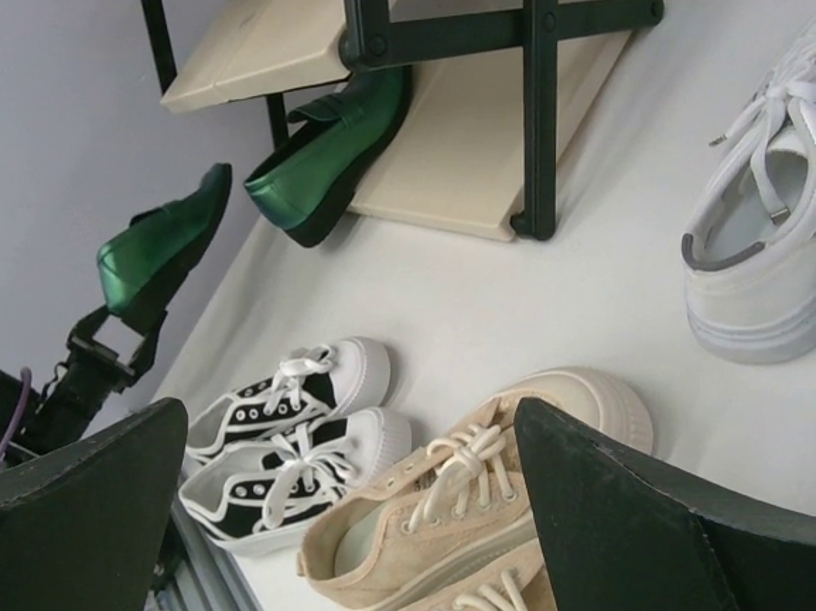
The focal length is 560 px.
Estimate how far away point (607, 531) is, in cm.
9.6
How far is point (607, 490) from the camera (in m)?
0.10
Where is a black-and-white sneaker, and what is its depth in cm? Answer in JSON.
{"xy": [255, 499], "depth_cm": 46.6}
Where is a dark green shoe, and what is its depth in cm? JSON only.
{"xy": [301, 188], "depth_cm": 64.0}
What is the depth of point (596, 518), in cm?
10.0
